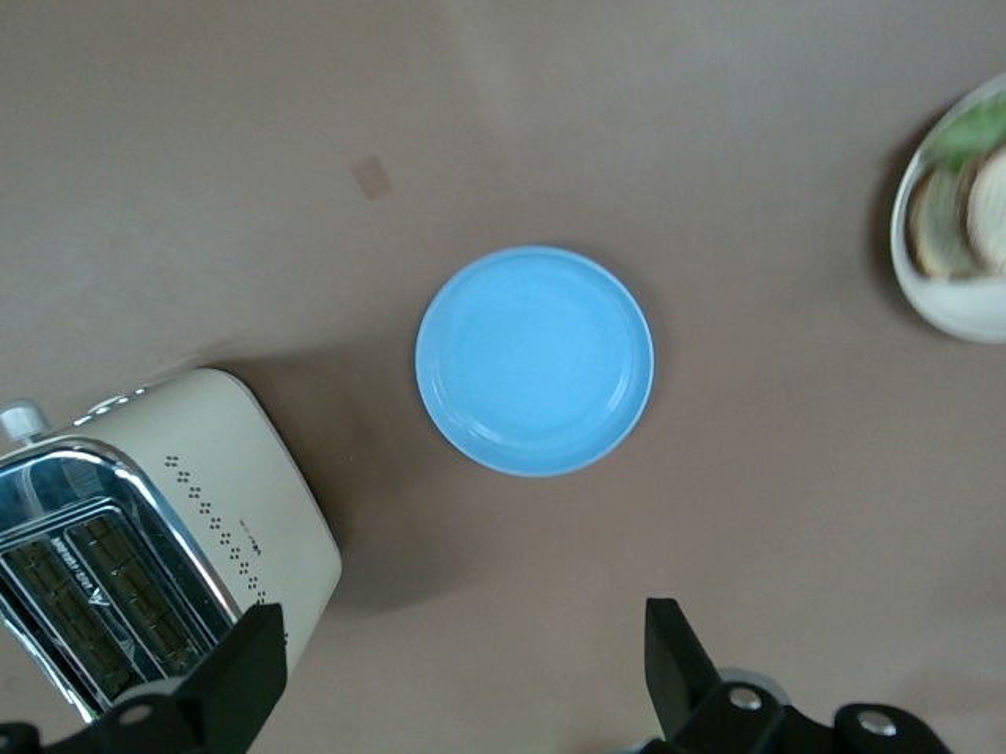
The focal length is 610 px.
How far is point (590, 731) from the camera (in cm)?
66.0
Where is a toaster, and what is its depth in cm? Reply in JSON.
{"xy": [162, 517], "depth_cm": 38.9}
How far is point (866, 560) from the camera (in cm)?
58.2
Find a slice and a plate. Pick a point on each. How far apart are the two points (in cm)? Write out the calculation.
Slice: at (937, 247), depth ~ 47.5 cm
Plate: at (536, 344), depth ~ 52.0 cm
Difference across the image ~ 32.2 cm
Depth difference = 52.0 - 47.5 = 4.5 cm
Total distance = sqrt(difference across the image**2 + depth difference**2) = sqrt(32.2**2 + 4.5**2) = 32.5 cm
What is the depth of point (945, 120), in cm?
44.3
